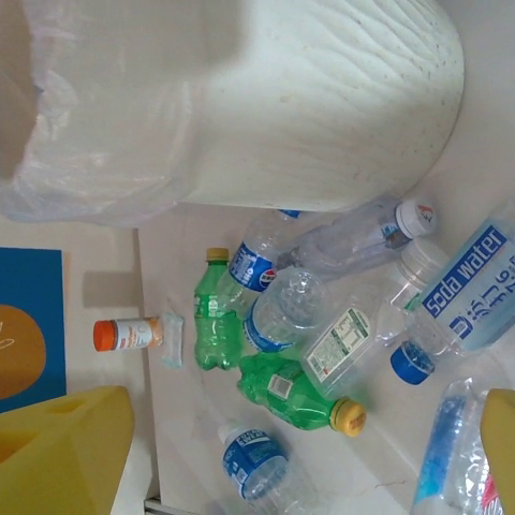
> Suppose the bottle at (274, 381) and the orange-capped jar trade spots. Would the bottle at (274, 381) then be the one farther left in the image?
yes
> In this photo, which edge of the bottle at (274, 381) faces toward the orange-capped jar: right or left?
left
> Would it be correct to say the bottle at (274, 381) sits farther from the lens than the orange-capped jar?
no
